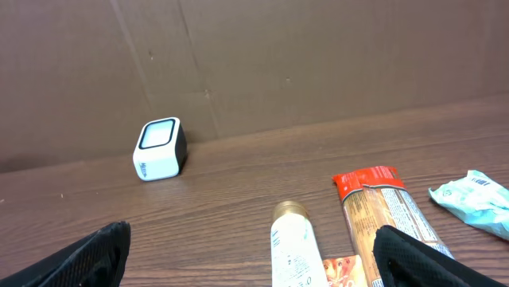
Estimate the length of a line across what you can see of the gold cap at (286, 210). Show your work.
Physical size ≈ 3.8 cm
Opposite edges: (273, 212), (305, 209)
Apparent size = √((305 − 273)² + (212 − 209)²) = 32 px
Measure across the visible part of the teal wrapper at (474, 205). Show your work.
Physical size ≈ 5.4 cm
Opposite edges: (464, 221), (492, 180)
Apparent size = √((492 − 464)² + (221 − 180)²) = 50 px
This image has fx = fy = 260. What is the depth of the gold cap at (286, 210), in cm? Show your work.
Depth = focal length × physical size ÷ apparent size = 260 × 3.8 ÷ 32 = 30.9 cm
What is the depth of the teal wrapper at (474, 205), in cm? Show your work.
Depth = focal length × physical size ÷ apparent size = 260 × 5.4 ÷ 50 = 28.1 cm
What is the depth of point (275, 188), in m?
0.423
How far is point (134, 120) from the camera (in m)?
0.658
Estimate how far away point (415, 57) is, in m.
0.533
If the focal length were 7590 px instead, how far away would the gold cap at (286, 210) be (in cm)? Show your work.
Depth = focal length × physical size ÷ apparent size = 7590 × 3.8 ÷ 32 = 901.3 cm
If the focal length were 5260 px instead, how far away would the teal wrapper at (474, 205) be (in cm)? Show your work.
Depth = focal length × physical size ÷ apparent size = 5260 × 5.4 ÷ 50 = 568.1 cm
